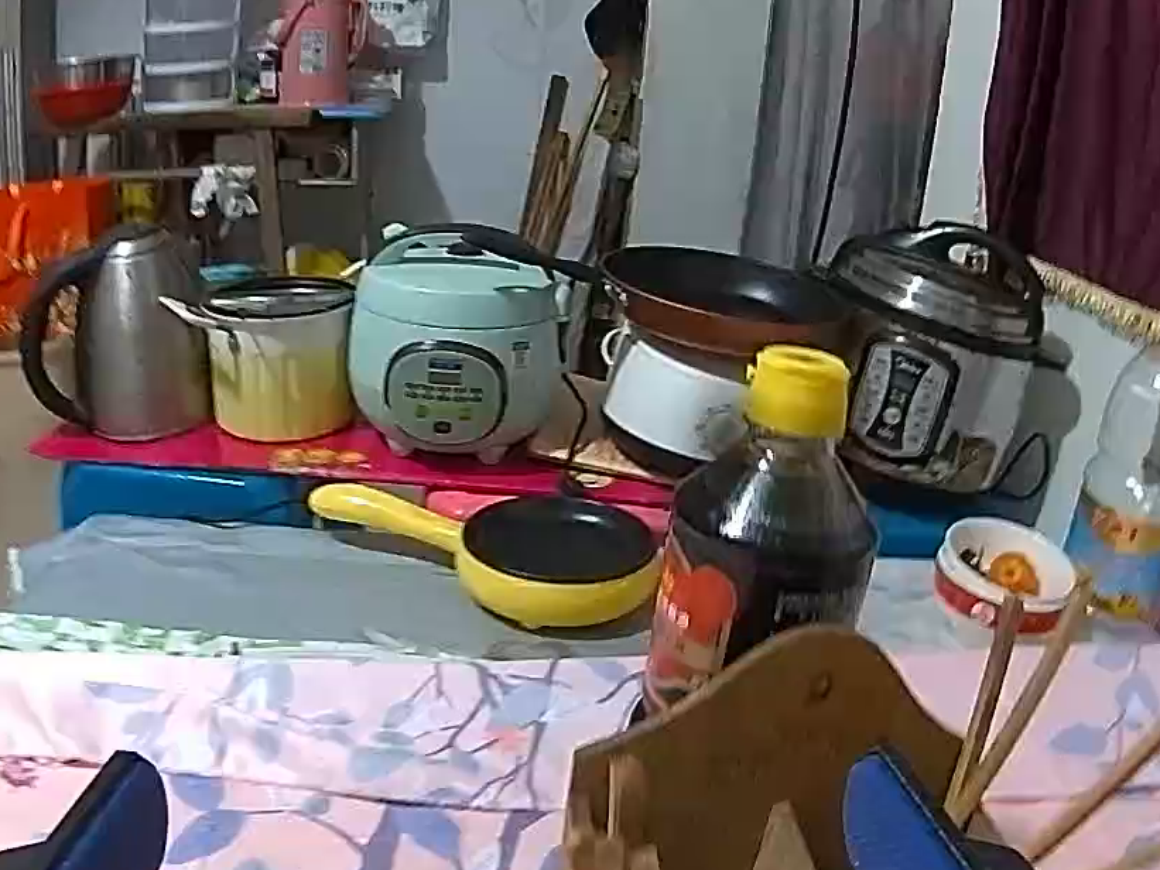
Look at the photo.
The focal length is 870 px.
Answer: to be horizontally centred in the photo, the wooden chopstick at [1143, 752] moves left.
In this photo, the way the cloth at [1159, 133] must go, left or right, to reach the shiny metal kettle at [139, 363] is left.
direction to move the rice cooker at [452, 336] to reach the wooden chopstick at [1143, 752], left or right: right
Pushing the wooden chopstick at [1143, 752] to the rice cooker at [452, 336] moves it, in depth from the camera, farther
the wooden chopstick at [1143, 752] is the destination; in depth from the camera, the shiny metal kettle at [139, 363] goes closer
The vertical direction in the picture that takes the rice cooker at [452, 336] to the wooden chopstick at [1143, 752] is down.
